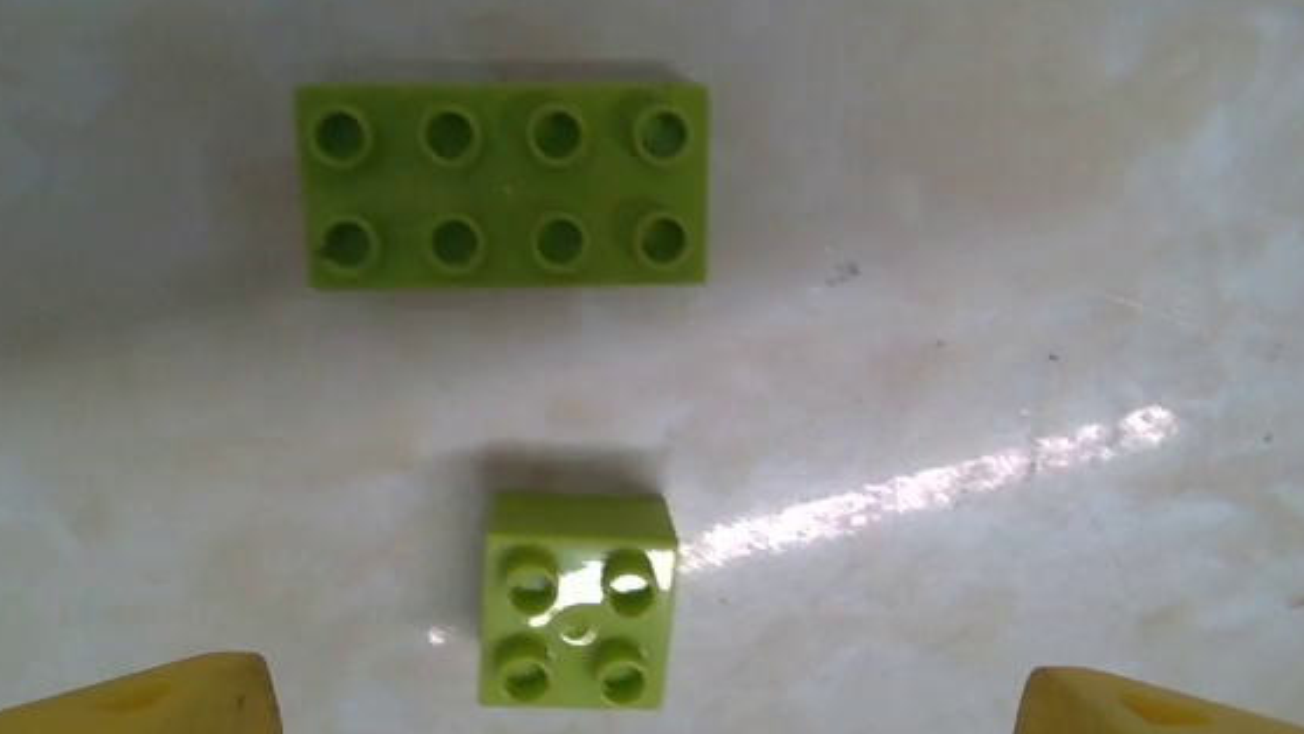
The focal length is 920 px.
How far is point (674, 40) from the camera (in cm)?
15.0
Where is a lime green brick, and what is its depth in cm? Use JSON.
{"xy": [435, 185], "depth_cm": 14.0}
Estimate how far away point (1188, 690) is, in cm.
19.0
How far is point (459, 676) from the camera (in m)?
0.173
